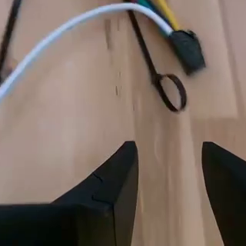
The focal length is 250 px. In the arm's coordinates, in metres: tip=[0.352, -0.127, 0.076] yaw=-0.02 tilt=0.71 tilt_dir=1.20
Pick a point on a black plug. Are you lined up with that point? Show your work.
Black plug: at (186, 49)
Going straight down, the gripper lands at: (135, 167)
Error right in the image ~ 0.035 m
Error up in the image ~ 0.089 m
Image right, in the arm's axes = (cos(yaw), sin(yaw)) = (cos(-0.02), sin(-0.02)) = (1.000, -0.020)
Image up, in the arm's axes = (-sin(yaw), cos(yaw)) = (0.020, 1.000)
Move = error right * image right + error up * image up = 0.035 * (1.000, -0.020) + 0.089 * (0.020, 1.000) = (0.037, 0.088) m
Target = tip + move = (0.352, -0.127) + (0.037, 0.088) = (0.389, -0.039) m
Length of the move = sqrt(0.037**2 + 0.088**2) = 0.095 m
Lined up (within 0.02 m)? 0.095 >= 0.02, so no
